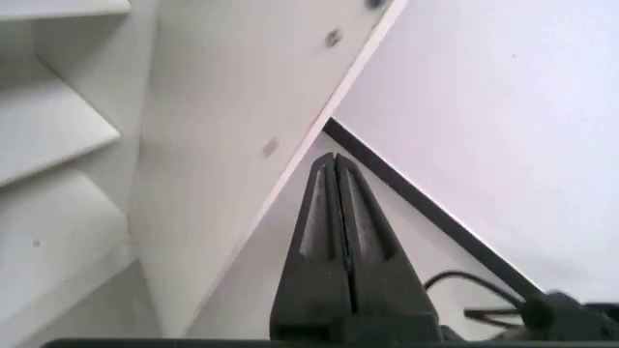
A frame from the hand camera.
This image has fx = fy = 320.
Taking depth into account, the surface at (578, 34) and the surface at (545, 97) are 0.105 metres apart.
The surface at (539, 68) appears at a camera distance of 0.542 metres.
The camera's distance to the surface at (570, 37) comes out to 0.510 metres.
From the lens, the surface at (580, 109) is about 0.556 metres away.
